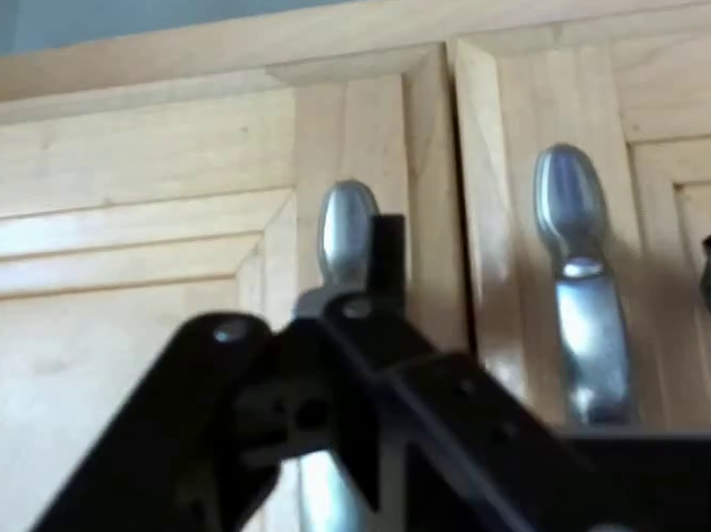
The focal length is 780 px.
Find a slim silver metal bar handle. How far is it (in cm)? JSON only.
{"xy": [591, 341], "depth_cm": 14.8}
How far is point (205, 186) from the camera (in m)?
0.20
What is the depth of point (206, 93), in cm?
20.8
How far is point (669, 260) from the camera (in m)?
0.17
